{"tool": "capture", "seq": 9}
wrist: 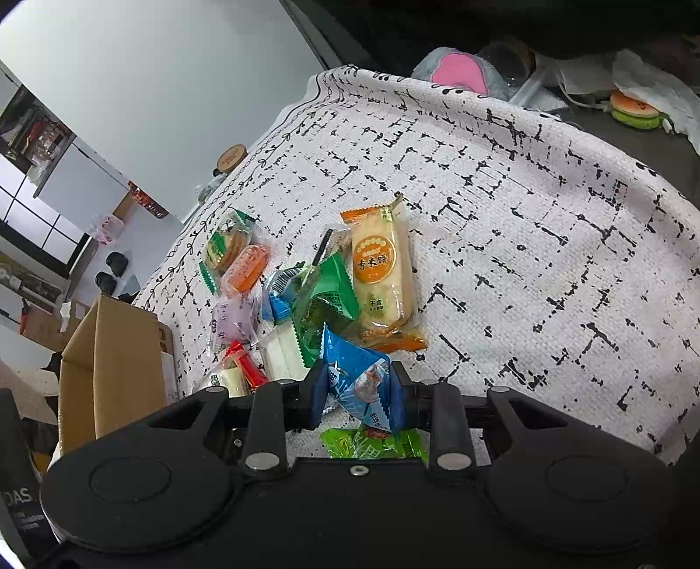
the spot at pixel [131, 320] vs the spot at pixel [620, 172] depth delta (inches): 5.5
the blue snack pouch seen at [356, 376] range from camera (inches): 5.1
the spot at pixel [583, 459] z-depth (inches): 1.9
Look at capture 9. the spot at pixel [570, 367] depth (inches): 5.6
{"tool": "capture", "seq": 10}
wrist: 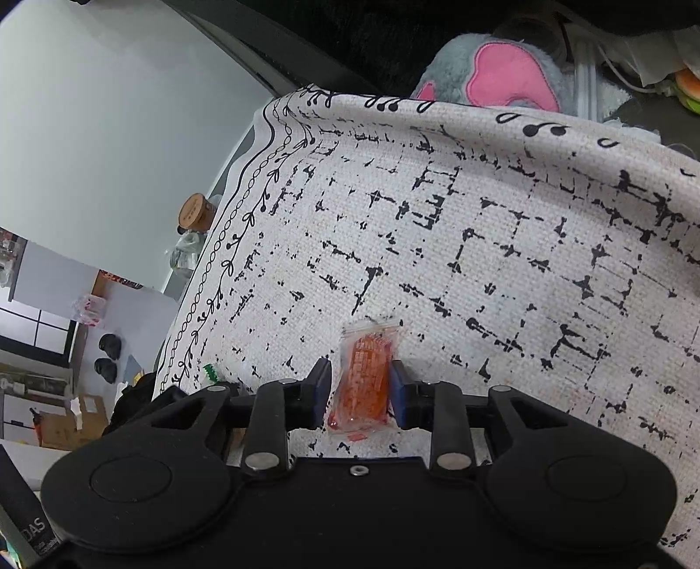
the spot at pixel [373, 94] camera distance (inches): 6.7
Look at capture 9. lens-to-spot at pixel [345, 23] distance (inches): 9.6
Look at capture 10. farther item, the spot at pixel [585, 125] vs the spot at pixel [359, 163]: spot at pixel [359, 163]
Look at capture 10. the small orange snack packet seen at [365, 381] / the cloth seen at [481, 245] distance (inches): 3.4
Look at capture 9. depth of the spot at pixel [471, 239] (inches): 8.2
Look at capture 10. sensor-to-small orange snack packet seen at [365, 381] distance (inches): 5.3
